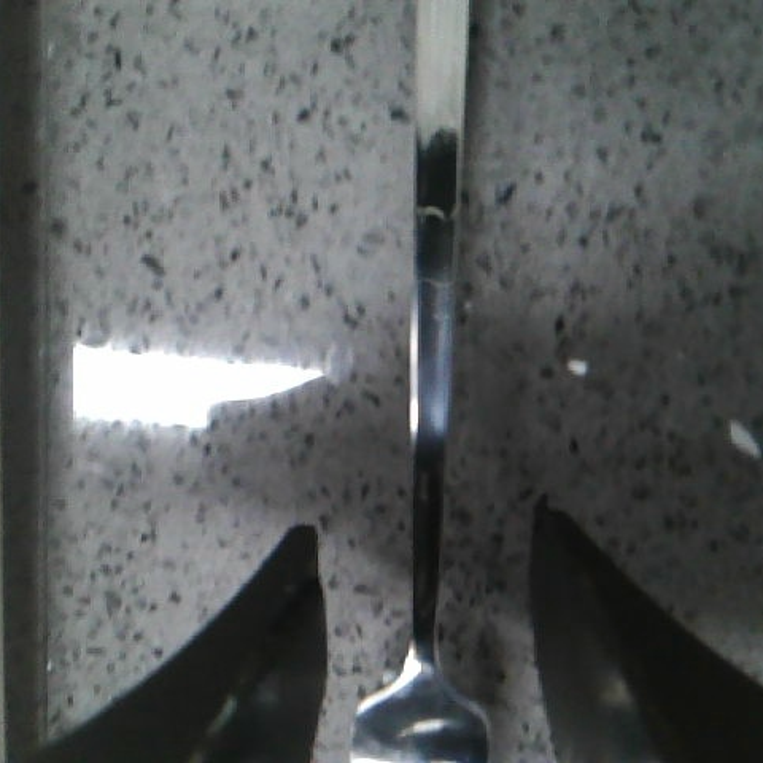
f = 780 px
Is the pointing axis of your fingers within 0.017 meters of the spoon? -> No
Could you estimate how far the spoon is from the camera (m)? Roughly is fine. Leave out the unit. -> 0.14
